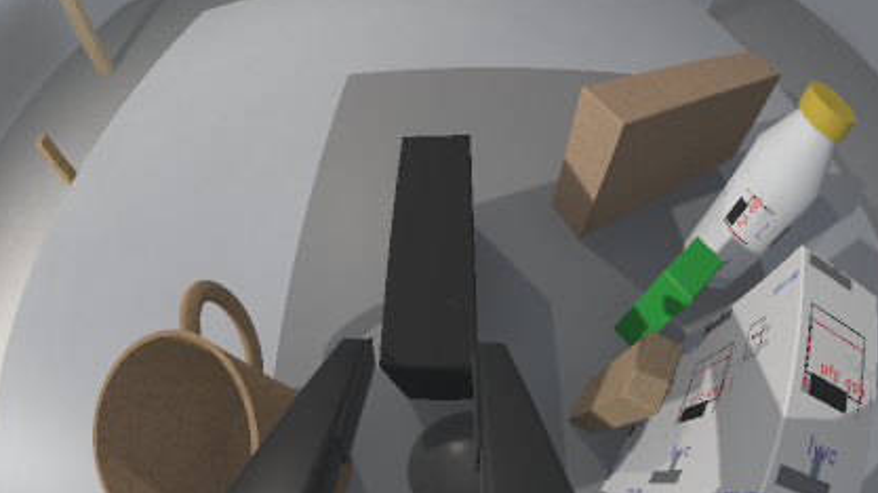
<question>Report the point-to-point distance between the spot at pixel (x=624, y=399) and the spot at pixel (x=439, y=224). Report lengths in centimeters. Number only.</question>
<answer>10.1</answer>
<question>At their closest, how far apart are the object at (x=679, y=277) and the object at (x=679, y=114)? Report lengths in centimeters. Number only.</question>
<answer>5.7</answer>
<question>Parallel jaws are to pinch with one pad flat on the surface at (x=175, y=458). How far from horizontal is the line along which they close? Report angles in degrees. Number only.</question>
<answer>0</answer>
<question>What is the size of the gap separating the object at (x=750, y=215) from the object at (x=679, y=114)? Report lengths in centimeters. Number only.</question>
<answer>3.7</answer>
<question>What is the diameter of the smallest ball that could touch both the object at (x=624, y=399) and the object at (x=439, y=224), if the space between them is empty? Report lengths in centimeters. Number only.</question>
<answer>5.1</answer>
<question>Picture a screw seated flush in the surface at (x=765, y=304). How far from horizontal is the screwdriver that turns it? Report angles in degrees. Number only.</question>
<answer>0</answer>
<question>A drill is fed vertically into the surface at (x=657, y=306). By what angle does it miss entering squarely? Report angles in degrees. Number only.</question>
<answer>90</answer>
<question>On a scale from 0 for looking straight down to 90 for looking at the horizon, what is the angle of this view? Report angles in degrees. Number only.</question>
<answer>32</answer>
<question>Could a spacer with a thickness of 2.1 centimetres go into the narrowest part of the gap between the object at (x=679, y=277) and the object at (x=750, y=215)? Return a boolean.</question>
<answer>true</answer>
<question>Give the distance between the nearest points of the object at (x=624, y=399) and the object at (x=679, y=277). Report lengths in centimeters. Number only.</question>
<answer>2.8</answer>
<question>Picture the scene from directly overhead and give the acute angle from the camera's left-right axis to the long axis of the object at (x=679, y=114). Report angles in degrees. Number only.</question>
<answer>24</answer>
